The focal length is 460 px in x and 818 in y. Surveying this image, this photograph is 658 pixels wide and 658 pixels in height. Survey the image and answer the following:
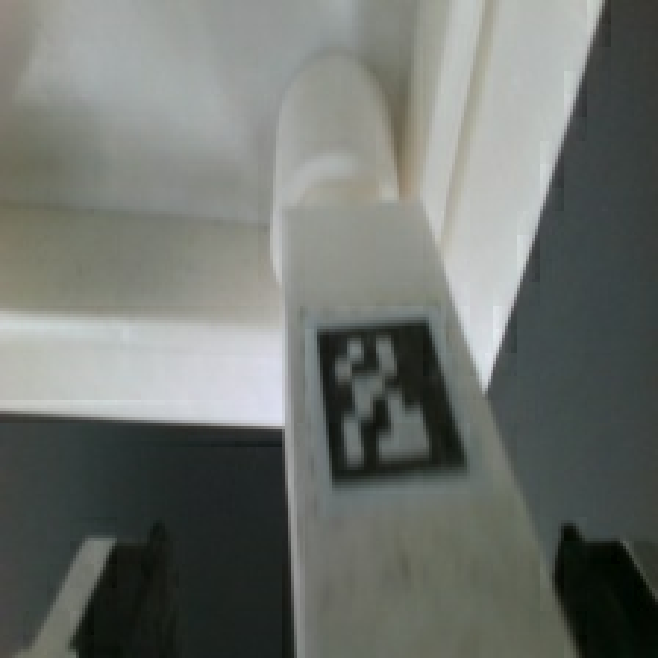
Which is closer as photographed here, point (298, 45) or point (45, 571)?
point (298, 45)

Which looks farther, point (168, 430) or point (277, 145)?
point (168, 430)

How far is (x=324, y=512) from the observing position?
6.8 cm

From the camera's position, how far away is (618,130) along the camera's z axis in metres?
0.14

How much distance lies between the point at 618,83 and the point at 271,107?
9.8 cm

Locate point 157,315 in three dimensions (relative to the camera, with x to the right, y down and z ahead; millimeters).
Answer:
(-51, -1, 135)

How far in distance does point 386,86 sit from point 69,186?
9.8cm

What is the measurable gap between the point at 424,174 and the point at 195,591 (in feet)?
0.69

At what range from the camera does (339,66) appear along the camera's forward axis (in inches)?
4.80

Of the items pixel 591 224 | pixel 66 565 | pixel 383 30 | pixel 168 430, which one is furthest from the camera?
pixel 66 565

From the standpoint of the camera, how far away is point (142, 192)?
0.475 ft

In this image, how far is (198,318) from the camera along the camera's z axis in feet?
0.44

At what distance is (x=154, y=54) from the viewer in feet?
0.41

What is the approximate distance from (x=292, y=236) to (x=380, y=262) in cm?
1.9

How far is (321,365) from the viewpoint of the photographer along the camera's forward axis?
0.08m

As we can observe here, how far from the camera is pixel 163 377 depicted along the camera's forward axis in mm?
142

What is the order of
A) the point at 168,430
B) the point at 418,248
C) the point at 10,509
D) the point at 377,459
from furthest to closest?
the point at 10,509
the point at 168,430
the point at 418,248
the point at 377,459

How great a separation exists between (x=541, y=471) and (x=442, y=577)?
17.2cm

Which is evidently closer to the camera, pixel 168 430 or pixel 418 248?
pixel 418 248

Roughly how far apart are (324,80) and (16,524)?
207 mm

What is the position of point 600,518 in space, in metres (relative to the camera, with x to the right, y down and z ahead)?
(0.134, 0.055, 0.233)

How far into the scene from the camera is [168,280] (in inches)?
5.51

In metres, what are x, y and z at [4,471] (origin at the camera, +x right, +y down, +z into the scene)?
(-0.148, 0.037, 0.208)
